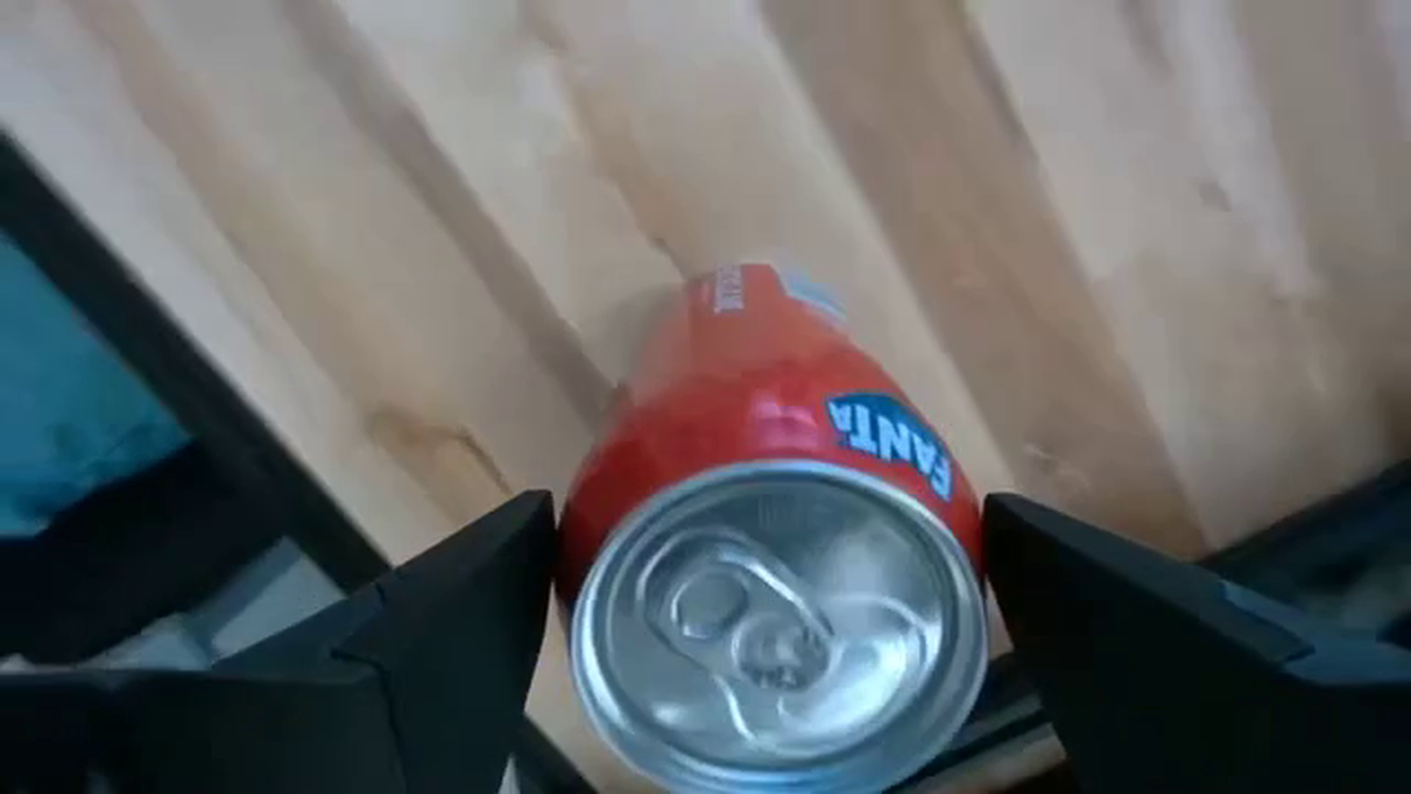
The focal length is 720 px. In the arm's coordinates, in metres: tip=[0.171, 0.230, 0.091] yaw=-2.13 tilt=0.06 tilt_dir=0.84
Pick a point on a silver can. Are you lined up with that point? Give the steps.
Silver can: pixel (781, 649)
Spot straight below the gripper: (788, 520)
Offset right in the picture ≈ -0.001 m
Offset up in the picture ≈ -0.006 m
Picture right, in the arm's axes = (cos(yaw), sin(yaw)) = (cos(-2.13), sin(-2.13)) = (-0.531, -0.848)
Picture up, in the arm's axes = (-sin(yaw), cos(yaw)) = (0.848, -0.531)
Move = offset right × picture right + offset up × picture up = -0.001 × (-0.531, -0.848) + (-0.006) × (0.848, -0.531) = (-0.005, 0.004) m
Target = tip + move = (0.171, 0.230) + (-0.005, 0.004) = (0.166, 0.234) m
Distance to move = √((-0.005)² + 0.004²) = 0.006 m
Lined up (within 0.02 m)? 0.006 < 0.02, so yes
